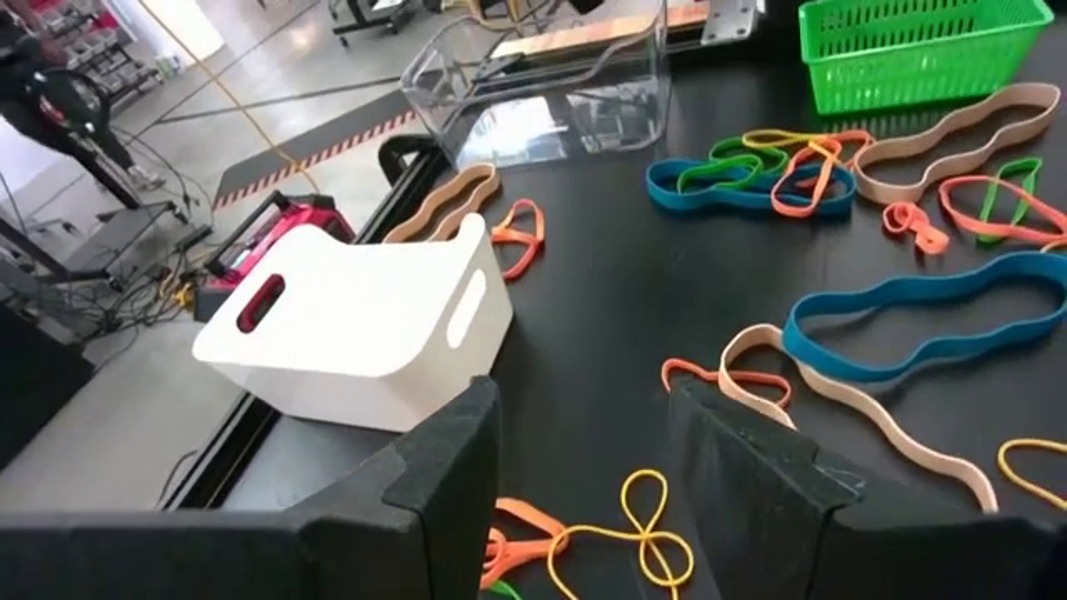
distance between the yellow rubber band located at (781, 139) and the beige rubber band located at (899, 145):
3 inches.
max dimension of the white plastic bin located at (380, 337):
9 inches.
